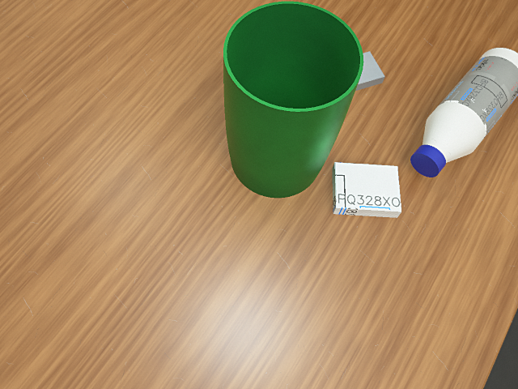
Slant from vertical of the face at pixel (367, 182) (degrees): 90
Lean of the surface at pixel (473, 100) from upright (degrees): 86
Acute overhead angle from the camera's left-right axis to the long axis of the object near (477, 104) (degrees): 49
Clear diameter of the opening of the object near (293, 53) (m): 0.099
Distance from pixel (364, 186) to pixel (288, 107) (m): 0.109
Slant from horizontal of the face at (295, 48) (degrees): 89
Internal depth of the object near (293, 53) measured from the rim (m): 0.147
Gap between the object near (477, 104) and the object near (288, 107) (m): 0.080
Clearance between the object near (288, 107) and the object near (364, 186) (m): 0.010
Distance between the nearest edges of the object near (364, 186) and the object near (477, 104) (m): 0.013
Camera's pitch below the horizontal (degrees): 64
